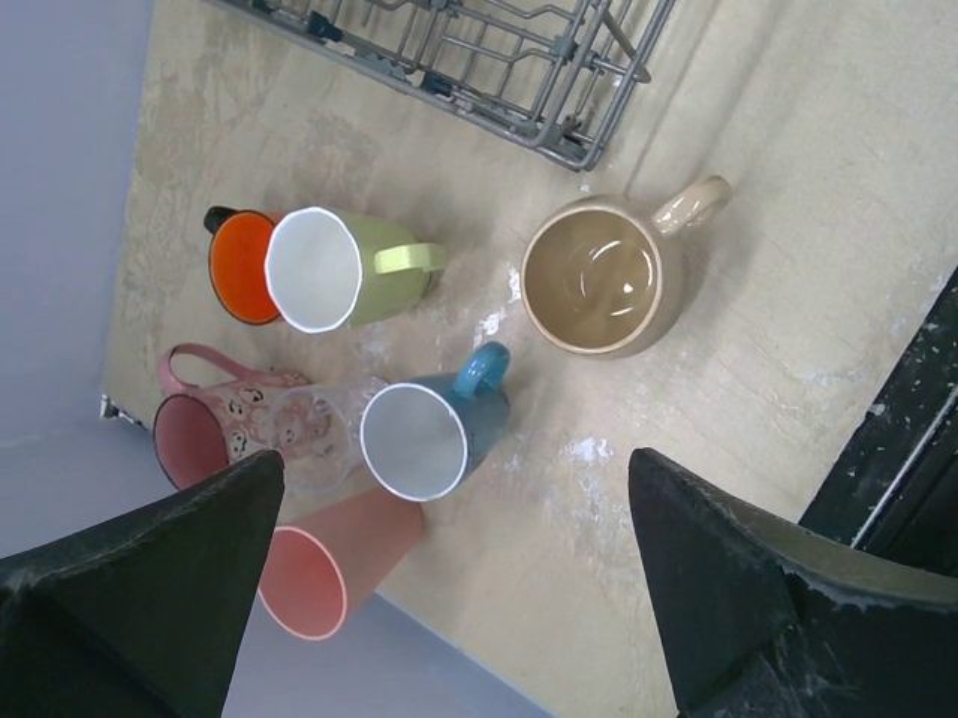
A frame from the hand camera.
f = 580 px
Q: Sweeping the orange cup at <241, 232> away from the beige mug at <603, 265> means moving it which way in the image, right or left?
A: left
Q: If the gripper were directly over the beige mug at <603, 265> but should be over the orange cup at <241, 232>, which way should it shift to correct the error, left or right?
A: left
